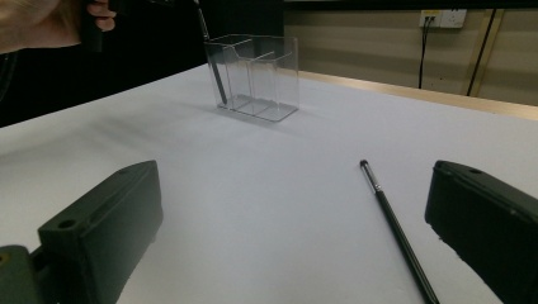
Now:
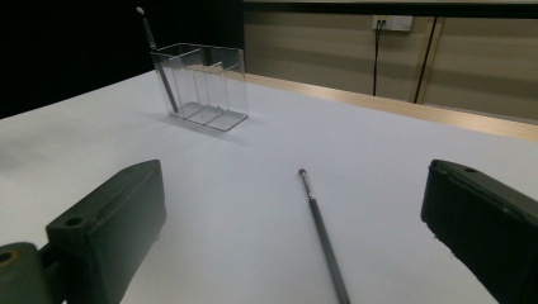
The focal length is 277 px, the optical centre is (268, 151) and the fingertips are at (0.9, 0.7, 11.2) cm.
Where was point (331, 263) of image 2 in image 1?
[410, 259]
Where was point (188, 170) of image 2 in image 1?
[240, 159]
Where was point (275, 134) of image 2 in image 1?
[329, 126]
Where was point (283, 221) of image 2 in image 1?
[348, 212]
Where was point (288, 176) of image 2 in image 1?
[348, 167]
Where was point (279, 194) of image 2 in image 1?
[340, 185]
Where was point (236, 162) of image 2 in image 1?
[290, 153]
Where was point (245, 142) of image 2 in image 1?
[298, 133]
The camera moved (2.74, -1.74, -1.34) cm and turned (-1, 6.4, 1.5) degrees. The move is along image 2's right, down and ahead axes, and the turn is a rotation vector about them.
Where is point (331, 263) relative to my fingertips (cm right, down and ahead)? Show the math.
In image 1: (410, 259)
Lens distortion: small
With the camera's turn undone = (410, 259) rotated by (1, -6.4, -1.5) degrees = (375, 245)
Shift in x = 375 - 331 = 44 px
Pixels from centre = 375 - 268 = 107 px
Depth = (focal length * move right - pixels from centre * move ahead) / shift = (277 * 2.74 - 107 * (-1.34)) / 44 = (758.98 - (-143.38)) / 44 = 902.36 / 44 = 20.5 cm
Right of the camera = (x - centre x) * depth / focal length = (331 - 268) * 20.5 / 277 = 4.7 cm
Down from the camera = (y - centre y) * depth / focal length = (263 - 151) * 20.5 / 277 = 8.3 cm
From the fingertips = (right, down, depth) - fingertips = (4.7, 8.3, 20.5) - (0.9, 0.7, 11.2) = (3.8, 7.6, 9.3) cm
Would the fingertips close on that exact spot? no
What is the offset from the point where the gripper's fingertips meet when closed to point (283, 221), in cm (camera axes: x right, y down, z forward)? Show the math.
In image 1: (348, 212)
Lens distortion: small
With the camera's turn undone = (348, 212) rotated by (1, -6.4, -1.5) degrees = (317, 204)
Shift in x = 317 - 283 = 34 px
Pixels from centre = 317 - 268 = 49 px
Depth = (focal length * move right - pixels from centre * move ahead) / shift = (277 * 2.74 - 49 * (-1.34)) / 34 = (758.98 - (-65.66)) / 34 = 824.64 / 34 = 24.3 cm
Right of the camera = (x - centre x) * depth / focal length = (283 - 268) * 24.3 / 277 = 1.3 cm
Down from the camera = (y - centre y) * depth / focal length = (221 - 151) * 24.3 / 277 = 6.1 cm
From the fingertips = (right, down, depth) - fingertips = (1.3, 6.1, 24.3) - (0.9, 0.7, 11.2) = (0.4, 5.4, 13.1) cm
Would the fingertips close on that exact spot? no
